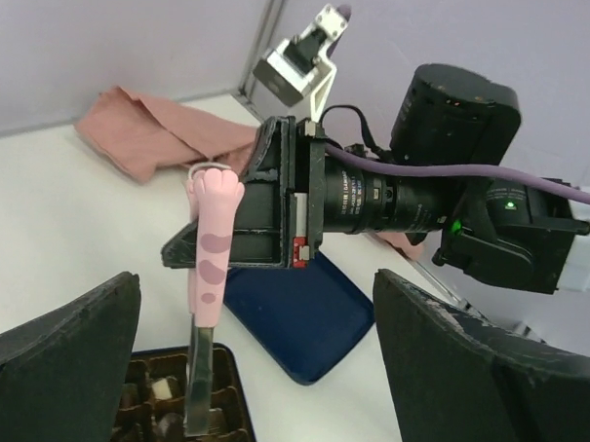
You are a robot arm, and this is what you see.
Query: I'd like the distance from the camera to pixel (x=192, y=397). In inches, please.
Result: 10.1
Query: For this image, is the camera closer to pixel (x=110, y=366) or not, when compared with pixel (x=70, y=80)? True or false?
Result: True
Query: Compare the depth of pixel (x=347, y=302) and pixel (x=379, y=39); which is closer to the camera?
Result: pixel (x=347, y=302)
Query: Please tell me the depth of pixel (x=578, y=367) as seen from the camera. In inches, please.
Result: 2.8
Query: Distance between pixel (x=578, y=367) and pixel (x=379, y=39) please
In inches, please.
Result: 30.1
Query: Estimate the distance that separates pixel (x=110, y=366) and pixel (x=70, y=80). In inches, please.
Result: 25.9
